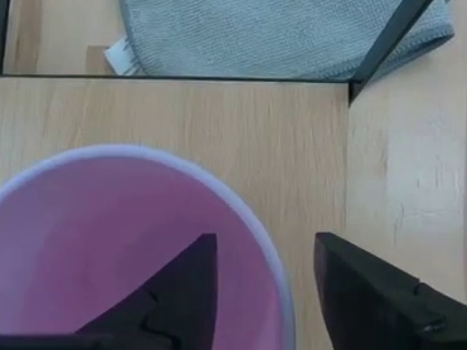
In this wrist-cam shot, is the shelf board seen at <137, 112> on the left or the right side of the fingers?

left

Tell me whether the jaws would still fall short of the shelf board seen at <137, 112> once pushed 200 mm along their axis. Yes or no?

no

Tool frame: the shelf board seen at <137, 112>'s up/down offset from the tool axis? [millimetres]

up: 16 mm

